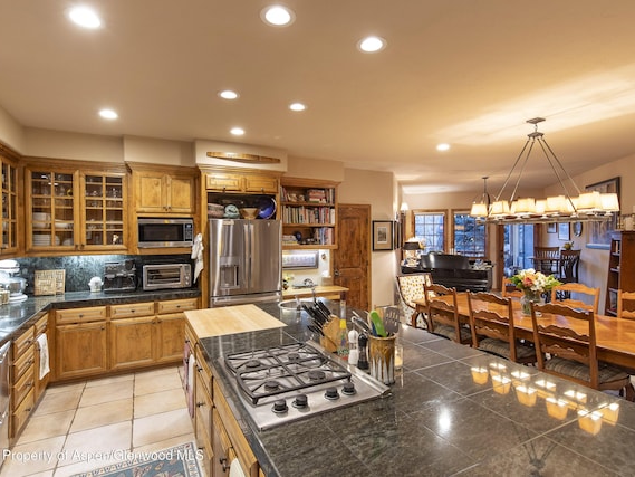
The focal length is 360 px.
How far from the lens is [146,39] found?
81.0 inches

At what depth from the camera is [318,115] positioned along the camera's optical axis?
11.1ft

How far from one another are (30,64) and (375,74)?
7.64ft

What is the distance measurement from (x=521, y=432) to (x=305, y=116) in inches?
118

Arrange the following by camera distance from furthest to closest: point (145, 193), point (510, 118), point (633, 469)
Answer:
point (145, 193) → point (510, 118) → point (633, 469)

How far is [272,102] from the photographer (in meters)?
3.05

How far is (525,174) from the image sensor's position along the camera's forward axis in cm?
695

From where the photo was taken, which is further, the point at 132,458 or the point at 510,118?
the point at 510,118

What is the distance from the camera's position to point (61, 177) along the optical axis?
395cm

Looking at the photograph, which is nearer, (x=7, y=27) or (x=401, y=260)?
(x=7, y=27)

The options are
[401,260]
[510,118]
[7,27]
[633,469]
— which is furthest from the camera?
[401,260]

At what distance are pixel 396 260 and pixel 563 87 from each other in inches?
195

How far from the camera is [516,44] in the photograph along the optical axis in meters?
2.12

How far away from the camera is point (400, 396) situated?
4.62 ft

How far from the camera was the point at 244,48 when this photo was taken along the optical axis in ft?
7.09

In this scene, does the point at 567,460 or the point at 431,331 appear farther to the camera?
the point at 431,331

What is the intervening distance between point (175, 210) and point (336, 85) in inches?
102

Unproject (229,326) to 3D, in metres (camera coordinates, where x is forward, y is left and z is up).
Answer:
(2.46, 0.61, -0.61)

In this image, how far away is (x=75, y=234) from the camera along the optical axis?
12.9 feet

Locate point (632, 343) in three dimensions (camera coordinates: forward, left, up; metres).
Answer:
(2.54, -2.22, -0.74)

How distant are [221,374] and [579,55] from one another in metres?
2.81

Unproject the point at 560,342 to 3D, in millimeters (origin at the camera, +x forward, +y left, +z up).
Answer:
(2700, -1829, -780)

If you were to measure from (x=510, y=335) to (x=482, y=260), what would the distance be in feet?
23.0
